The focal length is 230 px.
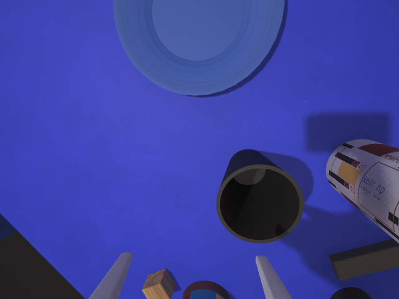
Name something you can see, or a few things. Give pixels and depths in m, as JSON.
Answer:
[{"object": "can", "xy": [368, 180], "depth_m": 0.182}, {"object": "plate", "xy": [197, 40], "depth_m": 0.244}, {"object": "cup", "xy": [258, 198], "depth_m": 0.239}, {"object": "cube", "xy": [159, 285], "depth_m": 0.289}, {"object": "block", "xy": [366, 259], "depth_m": 0.264}]

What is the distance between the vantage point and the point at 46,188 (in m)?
0.31

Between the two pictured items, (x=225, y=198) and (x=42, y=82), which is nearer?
(x=225, y=198)

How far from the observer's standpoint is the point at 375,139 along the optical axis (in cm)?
24.8

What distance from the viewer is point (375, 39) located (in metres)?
0.23

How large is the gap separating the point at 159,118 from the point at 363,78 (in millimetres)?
224

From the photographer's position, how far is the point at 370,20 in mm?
225

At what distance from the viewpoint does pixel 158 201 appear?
29.6 centimetres

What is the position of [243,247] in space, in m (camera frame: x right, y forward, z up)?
(0.057, 0.295, -0.127)

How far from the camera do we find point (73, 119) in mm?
285

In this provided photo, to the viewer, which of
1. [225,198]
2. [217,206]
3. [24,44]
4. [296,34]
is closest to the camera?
[217,206]

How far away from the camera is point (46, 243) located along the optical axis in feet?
1.09

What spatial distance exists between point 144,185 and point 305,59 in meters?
0.24

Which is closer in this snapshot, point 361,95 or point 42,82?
point 361,95

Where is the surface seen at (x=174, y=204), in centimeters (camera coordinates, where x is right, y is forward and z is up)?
(-3.2, 29.4, -7.1)

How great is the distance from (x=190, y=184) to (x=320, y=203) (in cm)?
15.7

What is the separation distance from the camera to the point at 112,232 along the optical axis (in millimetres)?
314

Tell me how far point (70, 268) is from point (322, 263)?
35.0cm
